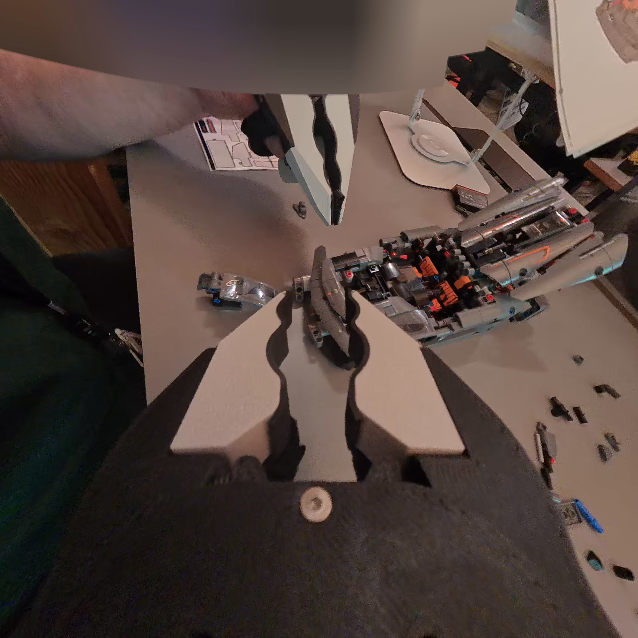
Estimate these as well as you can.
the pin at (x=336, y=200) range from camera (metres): 0.225
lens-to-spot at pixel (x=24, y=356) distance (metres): 0.182
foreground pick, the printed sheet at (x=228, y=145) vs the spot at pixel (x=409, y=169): printed sheet at (x=228, y=145)
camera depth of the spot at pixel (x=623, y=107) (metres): 0.295
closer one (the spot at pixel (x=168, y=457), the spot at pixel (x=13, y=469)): spot at pixel (x=168, y=457)
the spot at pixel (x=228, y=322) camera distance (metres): 0.233
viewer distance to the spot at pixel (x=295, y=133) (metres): 0.197
